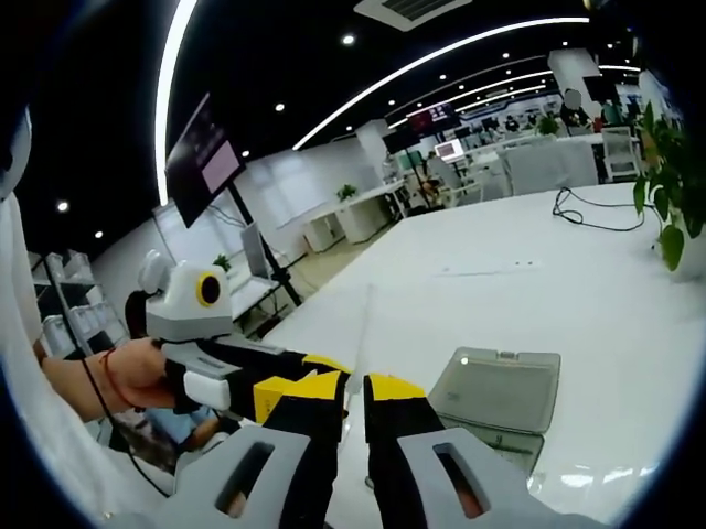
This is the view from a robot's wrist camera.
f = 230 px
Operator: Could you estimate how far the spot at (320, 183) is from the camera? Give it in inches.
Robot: I'd say 222.9 inches.
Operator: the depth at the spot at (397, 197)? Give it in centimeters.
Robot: It's about 396.4 centimeters away.
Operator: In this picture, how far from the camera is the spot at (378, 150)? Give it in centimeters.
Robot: The camera is 551.6 centimeters from the spot at (378, 150).
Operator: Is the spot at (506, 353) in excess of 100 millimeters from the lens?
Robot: yes
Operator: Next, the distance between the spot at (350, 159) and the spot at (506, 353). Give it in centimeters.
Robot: It comes to 656.7 centimeters.
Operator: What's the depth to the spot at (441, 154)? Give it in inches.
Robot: Depth: 93.5 inches.
